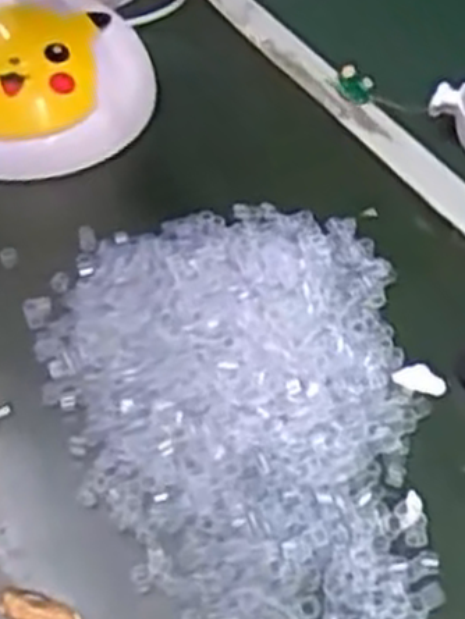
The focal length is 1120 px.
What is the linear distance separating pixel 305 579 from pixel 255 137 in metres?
0.30

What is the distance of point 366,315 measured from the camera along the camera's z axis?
575 mm

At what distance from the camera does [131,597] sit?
462 millimetres

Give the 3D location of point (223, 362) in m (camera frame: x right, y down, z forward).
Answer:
(-0.005, 0.025, 0.537)

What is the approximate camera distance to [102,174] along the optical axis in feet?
2.21

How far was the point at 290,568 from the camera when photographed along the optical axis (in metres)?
0.47

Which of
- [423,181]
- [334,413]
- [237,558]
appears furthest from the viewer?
[423,181]

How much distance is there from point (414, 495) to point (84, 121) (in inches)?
11.57

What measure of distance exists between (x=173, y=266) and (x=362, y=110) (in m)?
0.23

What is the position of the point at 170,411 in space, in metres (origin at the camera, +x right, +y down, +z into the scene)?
(-0.029, 0.046, 0.521)

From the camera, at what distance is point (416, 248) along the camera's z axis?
621 mm

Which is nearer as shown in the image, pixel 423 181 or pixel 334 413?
pixel 334 413

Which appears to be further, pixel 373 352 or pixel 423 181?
pixel 423 181

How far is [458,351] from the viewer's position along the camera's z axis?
1.833 ft

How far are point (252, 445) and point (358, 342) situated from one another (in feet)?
0.28

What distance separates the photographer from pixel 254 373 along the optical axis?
531 mm

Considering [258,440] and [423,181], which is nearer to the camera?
[258,440]

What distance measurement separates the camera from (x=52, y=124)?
2.143 ft

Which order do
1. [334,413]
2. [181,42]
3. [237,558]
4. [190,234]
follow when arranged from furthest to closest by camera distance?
[181,42]
[190,234]
[334,413]
[237,558]

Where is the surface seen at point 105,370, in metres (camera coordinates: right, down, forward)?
(-0.062, 0.029, 0.544)

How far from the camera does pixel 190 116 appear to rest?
2.326ft

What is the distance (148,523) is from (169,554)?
0.02 m

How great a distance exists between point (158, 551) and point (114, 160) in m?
0.28
